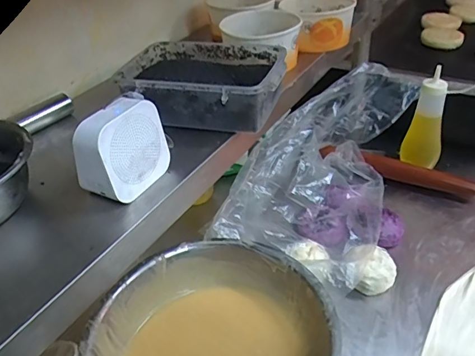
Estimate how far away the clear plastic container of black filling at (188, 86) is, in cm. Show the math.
Edges: (111, 80), (280, 90)
Actual span ≈ 23.5 cm
Apparent span = sqrt((280 - 111)^2 + (90 - 80)^2) = 169 px
Focal length ≈ 440 px
Depth = focal length * actual span / apparent span = 440 * 23.5 / 169 = 61.2 cm
